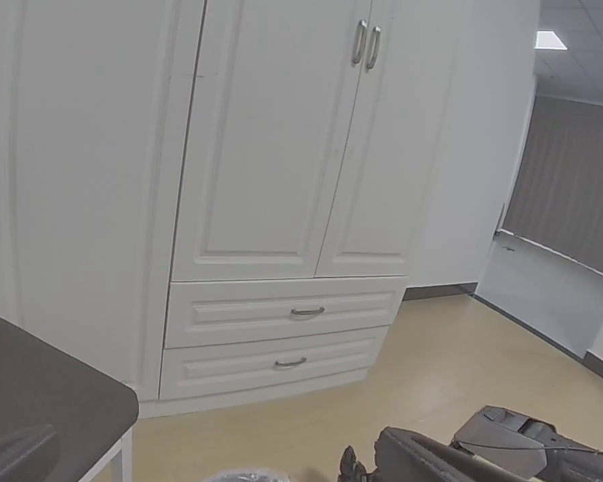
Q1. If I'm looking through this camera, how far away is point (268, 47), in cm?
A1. about 68.5 centimetres

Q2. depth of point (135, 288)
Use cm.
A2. about 70.0 centimetres

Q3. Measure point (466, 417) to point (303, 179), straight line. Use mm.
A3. about 1102 millimetres

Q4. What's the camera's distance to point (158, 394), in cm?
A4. about 83.3 centimetres

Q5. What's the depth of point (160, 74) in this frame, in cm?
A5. about 58.8 centimetres

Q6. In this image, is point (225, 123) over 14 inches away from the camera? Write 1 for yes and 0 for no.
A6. 1

